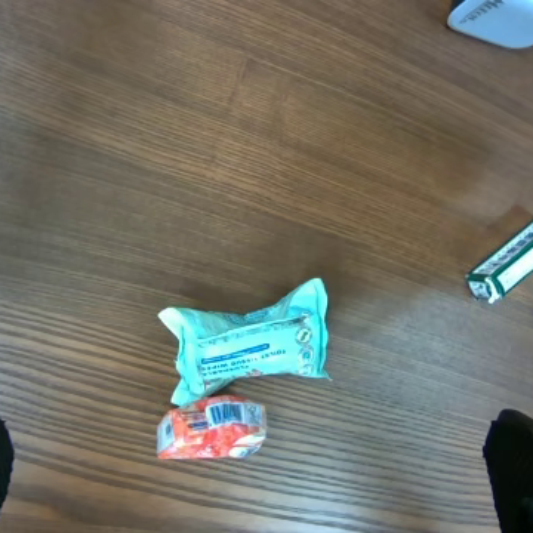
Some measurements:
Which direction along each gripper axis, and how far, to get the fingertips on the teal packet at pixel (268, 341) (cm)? right 1.2 cm, down 12.2 cm, forward 20.8 cm
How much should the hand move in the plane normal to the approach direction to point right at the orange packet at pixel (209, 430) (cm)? left 2.9 cm, down 17.2 cm
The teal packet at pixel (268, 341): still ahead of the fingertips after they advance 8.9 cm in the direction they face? yep
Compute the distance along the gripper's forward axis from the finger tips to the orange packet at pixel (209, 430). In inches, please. 6.9 in
